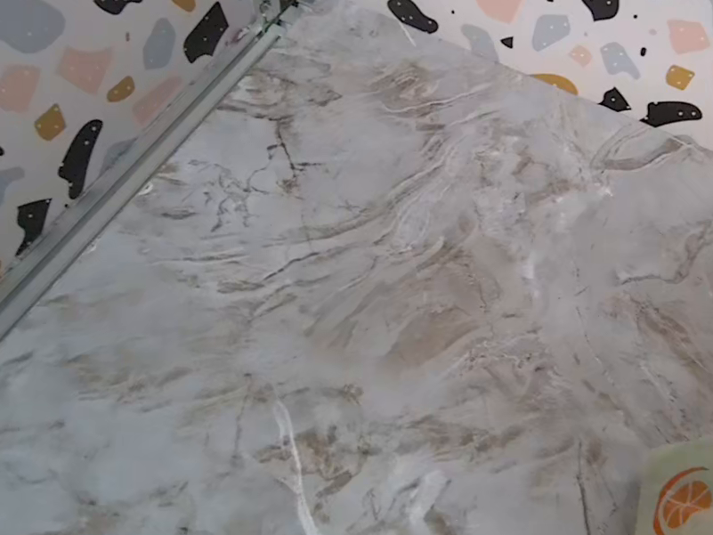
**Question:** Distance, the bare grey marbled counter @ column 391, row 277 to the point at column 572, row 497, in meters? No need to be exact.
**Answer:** 0.17 meters

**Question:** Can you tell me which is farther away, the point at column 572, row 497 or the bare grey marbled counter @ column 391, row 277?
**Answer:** the bare grey marbled counter @ column 391, row 277

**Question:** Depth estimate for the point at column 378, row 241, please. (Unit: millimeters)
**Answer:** 418 millimeters

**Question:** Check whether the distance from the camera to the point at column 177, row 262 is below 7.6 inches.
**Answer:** nope

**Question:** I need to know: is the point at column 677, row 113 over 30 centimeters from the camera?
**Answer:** yep

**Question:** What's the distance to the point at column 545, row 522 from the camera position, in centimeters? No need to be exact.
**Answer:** 32 centimeters

